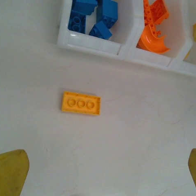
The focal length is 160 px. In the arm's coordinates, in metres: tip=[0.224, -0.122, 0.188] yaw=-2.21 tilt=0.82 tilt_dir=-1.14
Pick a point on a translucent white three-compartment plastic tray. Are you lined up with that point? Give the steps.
Translucent white three-compartment plastic tray: pixel (93, 45)
Where the gripper would land if lowered straight down: (55, 146)
Offset right in the image ≈ 0.043 m
Offset up in the image ≈ 0.158 m
Image right, in the arm's axes = (cos(yaw), sin(yaw)) = (cos(-2.21), sin(-2.21)) = (-0.597, -0.803)
Image up, in the arm's axes = (-sin(yaw), cos(yaw)) = (0.803, -0.597)
Move = offset right × image right + offset up × image up = 0.043 × (-0.597, -0.803) + 0.158 × (0.803, -0.597) = (0.101, -0.129) m
Target = tip + move = (0.224, -0.122) + (0.101, -0.129) = (0.325, -0.251) m
Distance to move = √(0.101² + (-0.129)²) = 0.164 m
Lined up (within 0.02 m)? 0.164 ≥ 0.02, so no
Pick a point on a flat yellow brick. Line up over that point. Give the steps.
Flat yellow brick: pixel (81, 102)
Where the gripper would land if lowered straight down: (55, 146)
Offset right in the image ≈ 0.033 m
Offset up in the image ≈ 0.067 m
Image right, in the arm's axes = (cos(yaw), sin(yaw)) = (cos(-2.21), sin(-2.21)) = (-0.597, -0.803)
Image up, in the arm's axes = (-sin(yaw), cos(yaw)) = (0.803, -0.597)
Move = offset right × image right + offset up × image up = 0.033 × (-0.597, -0.803) + 0.067 × (0.803, -0.597) = (0.034, -0.066) m
Target = tip + move = (0.224, -0.122) + (0.034, -0.066) = (0.258, -0.188) m
Distance to move = √(0.034² + (-0.066)²) = 0.074 m
Already lined up (within 0.02 m)? 0.074 ≥ 0.02, so no
